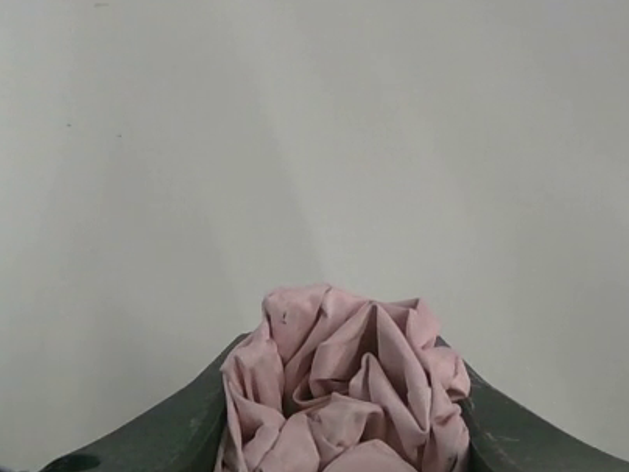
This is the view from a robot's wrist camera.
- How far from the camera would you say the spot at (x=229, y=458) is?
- 10.1 cm
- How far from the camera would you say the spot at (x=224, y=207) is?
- 31.6 cm
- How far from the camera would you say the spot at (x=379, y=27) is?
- 39.8 cm
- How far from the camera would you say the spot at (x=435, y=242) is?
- 30.7 cm
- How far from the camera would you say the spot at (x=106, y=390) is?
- 26.1 cm
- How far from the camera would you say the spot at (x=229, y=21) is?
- 39.6 cm
